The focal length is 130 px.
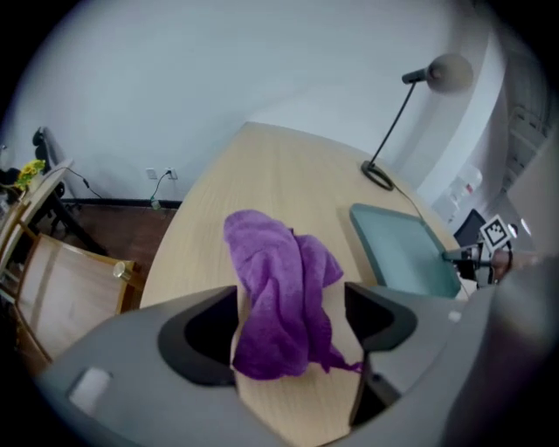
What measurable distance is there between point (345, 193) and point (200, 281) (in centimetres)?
32.7

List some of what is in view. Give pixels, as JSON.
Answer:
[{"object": "cloth", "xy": [285, 302]}]

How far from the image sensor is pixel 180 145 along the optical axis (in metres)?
0.593

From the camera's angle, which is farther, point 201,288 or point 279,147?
point 279,147

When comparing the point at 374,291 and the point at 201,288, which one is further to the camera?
the point at 201,288

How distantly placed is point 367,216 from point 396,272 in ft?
0.415

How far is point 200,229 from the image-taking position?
153mm

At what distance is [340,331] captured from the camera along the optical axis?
0.109 m

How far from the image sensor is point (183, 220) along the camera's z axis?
154 mm

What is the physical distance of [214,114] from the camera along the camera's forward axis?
1.646 feet

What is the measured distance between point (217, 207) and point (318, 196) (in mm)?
185

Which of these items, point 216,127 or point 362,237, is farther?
point 216,127

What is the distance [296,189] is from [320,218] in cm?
8.1

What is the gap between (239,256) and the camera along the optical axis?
0.113 metres

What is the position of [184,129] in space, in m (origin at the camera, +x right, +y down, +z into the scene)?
(-0.531, -0.505, 0.532)

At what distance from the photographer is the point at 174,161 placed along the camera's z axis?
66.3 cm

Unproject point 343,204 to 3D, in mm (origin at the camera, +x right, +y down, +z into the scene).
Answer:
(130, -37, 262)

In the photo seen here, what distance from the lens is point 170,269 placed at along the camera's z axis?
0.113 meters
